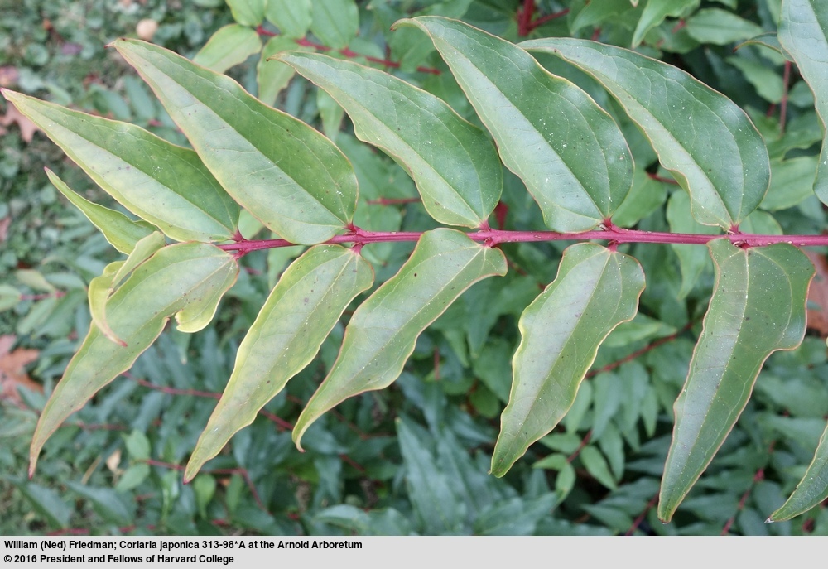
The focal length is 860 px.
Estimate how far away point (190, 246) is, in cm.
22.1
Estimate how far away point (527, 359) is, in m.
0.205
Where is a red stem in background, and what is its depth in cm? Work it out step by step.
Position in the image: (347, 51)
Edge pixels: (256, 31), (440, 73)
Apparent size = sqrt((440 - 256)^2 + (73 - 31)^2) = 189 px
Physical size: about 6.6 cm
Depth = focal length * physical size / apparent size = 860 * 6.6 / 189 = 30.0 cm
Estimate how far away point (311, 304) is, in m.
0.216
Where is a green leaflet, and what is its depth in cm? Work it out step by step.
Position in the image: (733, 353)
Edge pixels: (661, 517), (780, 243)
Apparent size = sqrt((780 - 661)^2 + (517 - 243)^2) = 299 px
Physical size: about 7.1 cm
Depth = focal length * physical size / apparent size = 860 * 7.1 / 299 = 20.4 cm
